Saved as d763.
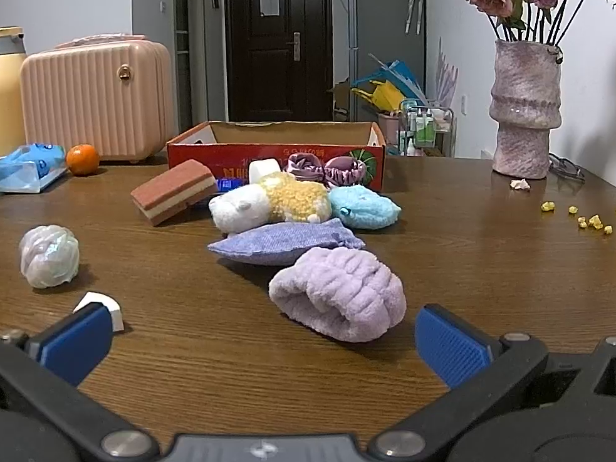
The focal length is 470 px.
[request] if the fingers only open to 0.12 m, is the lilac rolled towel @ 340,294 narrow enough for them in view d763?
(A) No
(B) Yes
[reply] (B) Yes
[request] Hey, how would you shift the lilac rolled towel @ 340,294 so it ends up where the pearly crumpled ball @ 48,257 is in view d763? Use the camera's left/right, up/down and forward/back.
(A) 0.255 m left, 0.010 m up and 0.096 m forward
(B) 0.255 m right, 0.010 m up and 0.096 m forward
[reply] (A) 0.255 m left, 0.010 m up and 0.096 m forward
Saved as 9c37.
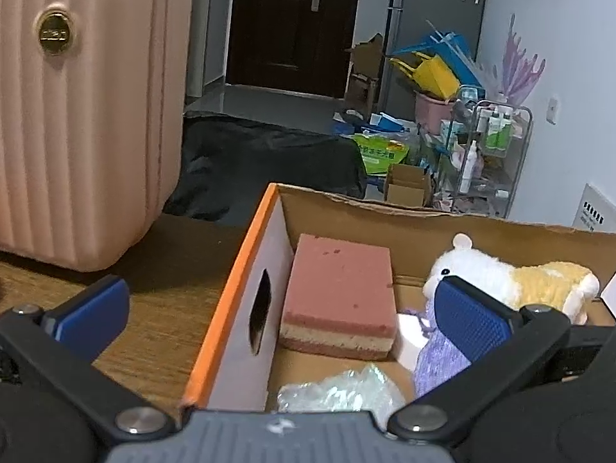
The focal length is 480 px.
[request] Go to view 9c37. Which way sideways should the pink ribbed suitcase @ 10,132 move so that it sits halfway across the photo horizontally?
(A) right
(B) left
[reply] (A) right
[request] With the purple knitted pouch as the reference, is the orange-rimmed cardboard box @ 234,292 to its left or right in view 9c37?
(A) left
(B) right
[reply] (A) left
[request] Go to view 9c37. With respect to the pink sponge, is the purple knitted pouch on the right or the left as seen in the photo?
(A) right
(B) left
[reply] (A) right
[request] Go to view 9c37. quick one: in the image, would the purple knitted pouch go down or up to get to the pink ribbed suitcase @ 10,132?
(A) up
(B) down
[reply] (A) up
